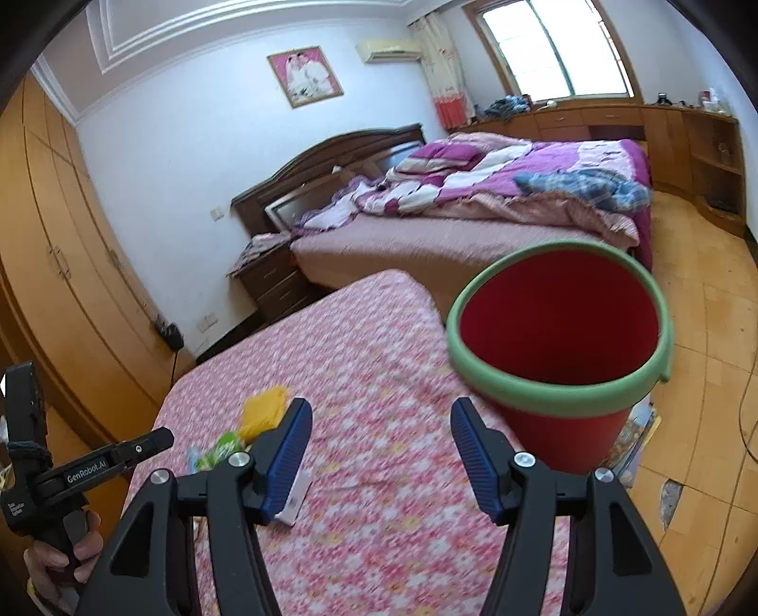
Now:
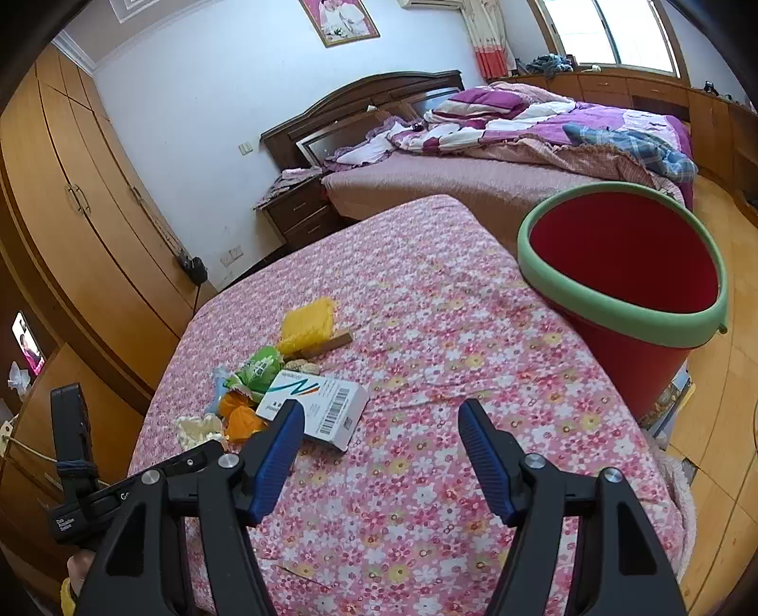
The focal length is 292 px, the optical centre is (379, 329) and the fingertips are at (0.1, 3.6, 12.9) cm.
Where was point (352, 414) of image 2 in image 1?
[297, 495]
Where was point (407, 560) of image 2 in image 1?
[341, 611]
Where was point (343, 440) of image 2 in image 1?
[291, 516]
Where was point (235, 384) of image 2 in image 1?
[203, 465]
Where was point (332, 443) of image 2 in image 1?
[282, 518]
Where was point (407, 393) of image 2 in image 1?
[341, 476]
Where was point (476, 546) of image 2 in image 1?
[396, 602]
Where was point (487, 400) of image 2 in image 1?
[405, 484]
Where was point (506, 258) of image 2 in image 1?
[438, 341]
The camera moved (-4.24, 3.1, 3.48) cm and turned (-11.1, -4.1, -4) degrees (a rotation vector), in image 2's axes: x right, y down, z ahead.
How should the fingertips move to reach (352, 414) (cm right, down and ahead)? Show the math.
In image 1: (297, 495)
Lens distortion: too large to triangulate
Depth: about 20.0 cm
Right of the camera: about -2.0 cm
Down from the camera: about 6.1 cm
Offset = (right, down, depth) - fingertips = (-2.0, 6.1, 20.0) - (0.1, 3.6, 12.9) = (-2.1, 2.5, 7.1) cm
If I closed now, would that point be between the fingertips? no
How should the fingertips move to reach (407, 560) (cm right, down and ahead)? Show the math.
In image 1: (341, 611)
Lens distortion: too large to triangulate
Depth: about 12.4 cm
Right of the camera: about 1.5 cm
Down from the camera: about 12.9 cm
Offset = (right, down, depth) - fingertips = (1.5, 12.9, 12.4) - (0.1, 3.6, 12.9) = (1.4, 9.3, -0.5) cm
If I closed now, would that point be between the fingertips? no
